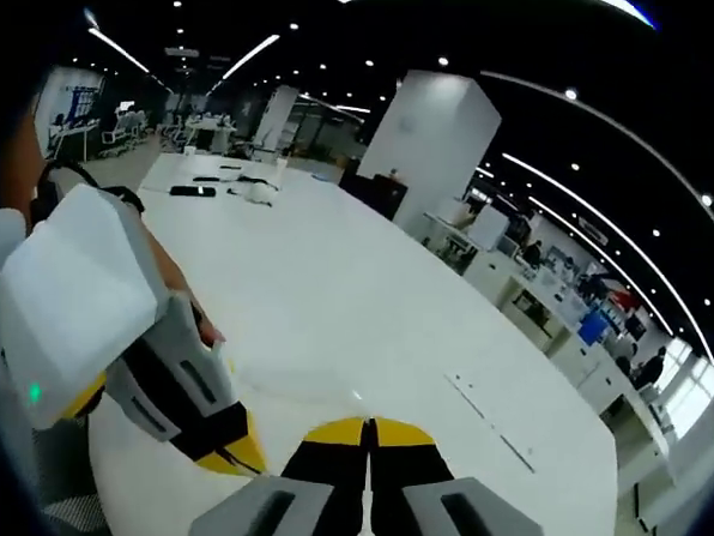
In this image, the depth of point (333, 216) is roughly 101 cm.
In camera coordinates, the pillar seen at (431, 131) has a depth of 231 cm.
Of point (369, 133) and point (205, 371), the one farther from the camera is point (369, 133).
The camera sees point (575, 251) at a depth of 429 cm.
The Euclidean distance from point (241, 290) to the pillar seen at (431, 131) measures 260 cm.
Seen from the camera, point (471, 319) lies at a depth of 71 cm.
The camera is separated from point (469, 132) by 235 cm.
